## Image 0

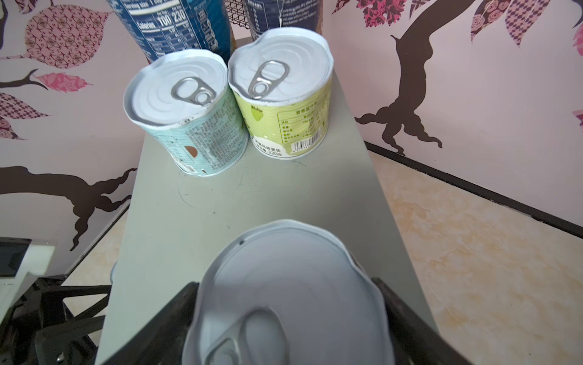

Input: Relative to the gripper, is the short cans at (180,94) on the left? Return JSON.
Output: {"answer": true}
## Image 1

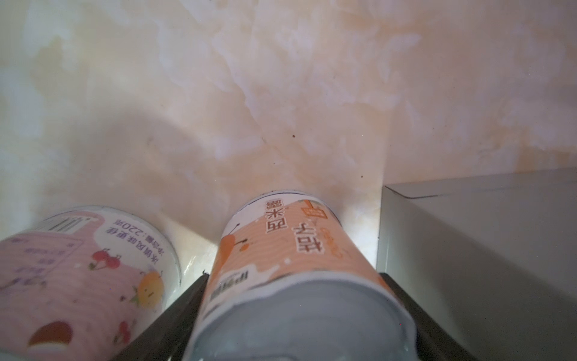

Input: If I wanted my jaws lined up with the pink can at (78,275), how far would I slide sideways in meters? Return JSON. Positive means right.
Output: {"right_m": -0.071}
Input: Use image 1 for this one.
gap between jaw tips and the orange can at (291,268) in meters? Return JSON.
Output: {"answer_m": 0.044}
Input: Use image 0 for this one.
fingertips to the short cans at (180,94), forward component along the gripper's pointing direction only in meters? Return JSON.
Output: {"answer_m": 0.090}
